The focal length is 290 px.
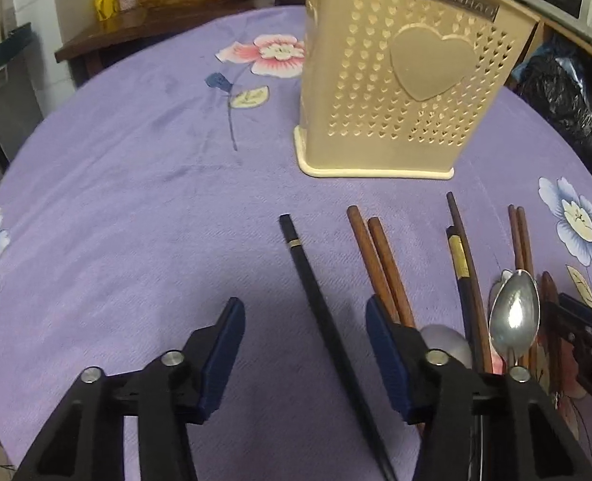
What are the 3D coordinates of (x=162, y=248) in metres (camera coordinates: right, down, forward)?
(-0.080, 0.005, 0.162)

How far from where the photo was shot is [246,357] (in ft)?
0.440

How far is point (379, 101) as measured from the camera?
6.12 inches

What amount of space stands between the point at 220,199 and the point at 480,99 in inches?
7.43

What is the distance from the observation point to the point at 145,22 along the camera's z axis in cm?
50.0

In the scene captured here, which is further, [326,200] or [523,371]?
[326,200]

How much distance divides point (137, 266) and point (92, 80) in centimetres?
32.6

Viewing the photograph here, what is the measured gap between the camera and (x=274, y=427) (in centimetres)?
11.6

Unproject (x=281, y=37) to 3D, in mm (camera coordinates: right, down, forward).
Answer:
(-25, -305, 367)

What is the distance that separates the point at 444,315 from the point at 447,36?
0.521 ft

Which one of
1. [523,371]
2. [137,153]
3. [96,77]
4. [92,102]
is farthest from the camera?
[96,77]

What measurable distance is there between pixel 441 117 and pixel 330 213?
0.101 m

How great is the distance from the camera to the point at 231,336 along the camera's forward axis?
3.71 inches

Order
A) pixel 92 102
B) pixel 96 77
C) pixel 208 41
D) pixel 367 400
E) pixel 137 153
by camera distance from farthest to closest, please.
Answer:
pixel 208 41 > pixel 96 77 > pixel 92 102 > pixel 137 153 > pixel 367 400

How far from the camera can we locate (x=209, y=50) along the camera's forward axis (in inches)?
12.87

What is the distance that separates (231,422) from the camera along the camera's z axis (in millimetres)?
115

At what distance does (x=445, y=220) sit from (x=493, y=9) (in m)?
0.149

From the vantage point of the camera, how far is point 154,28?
505 millimetres

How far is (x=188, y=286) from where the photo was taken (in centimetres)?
15.2

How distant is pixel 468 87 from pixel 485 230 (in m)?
0.107

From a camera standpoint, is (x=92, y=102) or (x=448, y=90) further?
(x=92, y=102)

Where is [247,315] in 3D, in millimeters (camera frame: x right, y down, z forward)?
(-25, 39, 146)

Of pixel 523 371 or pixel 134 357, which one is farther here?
pixel 134 357
